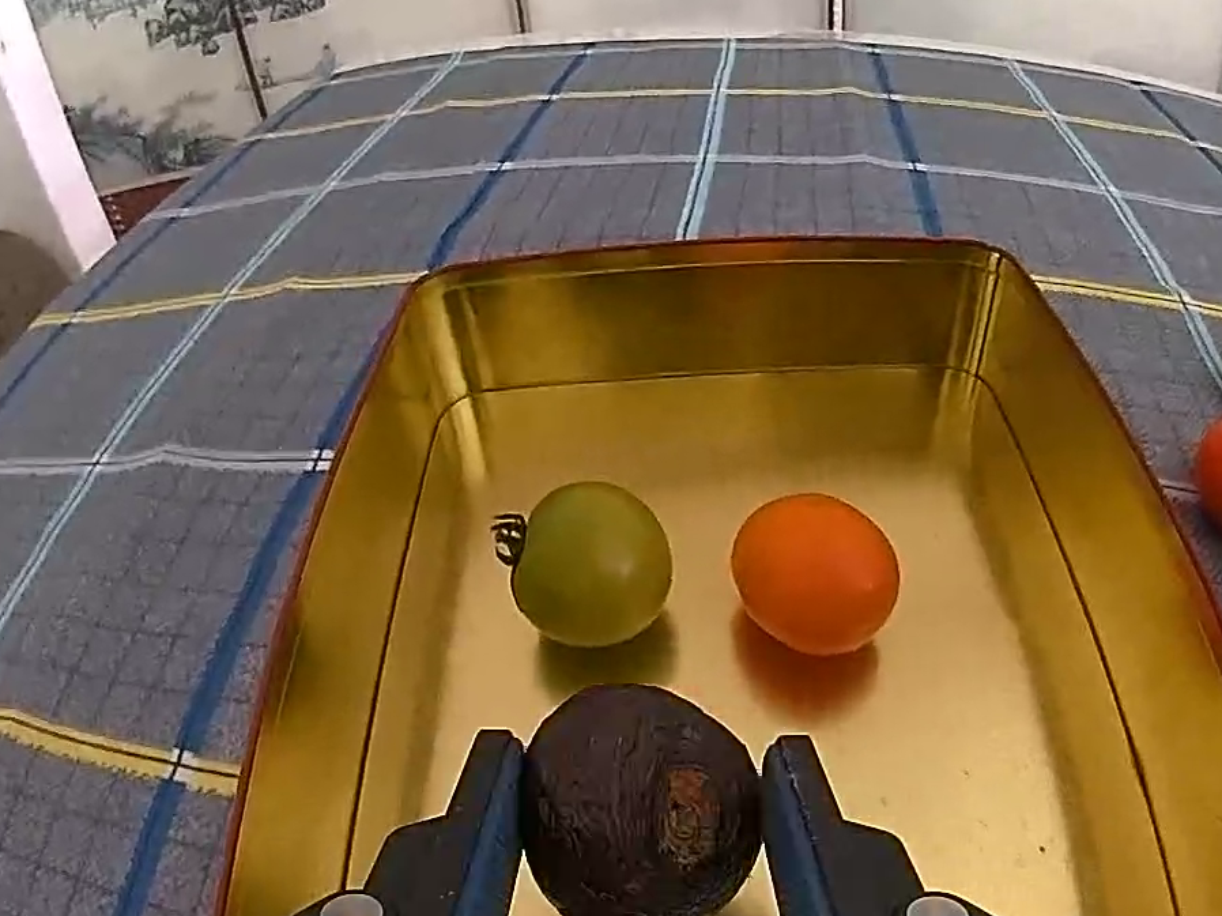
To push the gold tin tray at x=1083, y=421 aside, should the gripper travel along the right or left part of the frame? Answer: Right
A horizontal line sweeps down the photo from the top edge. Which of the dark brown fruit at x=645, y=830 or the orange fruit at x=815, y=570 does it touch first? Answer: The orange fruit
If this image loads line by line from the bottom up, which of the green tomato at x=592, y=562 or the dark brown fruit at x=645, y=830 appears on screen first? Answer: The dark brown fruit
If this photo were cut into a left photo and a right photo, which one, left or right, would the orange fruit at x=815, y=570 mostly be missing from? Answer: Left
Wedging a spacer between the orange fruit at x=815, y=570 and the green tomato at x=592, y=562, should it be placed just left or right of the green tomato at x=592, y=562 in the image? Answer: Right
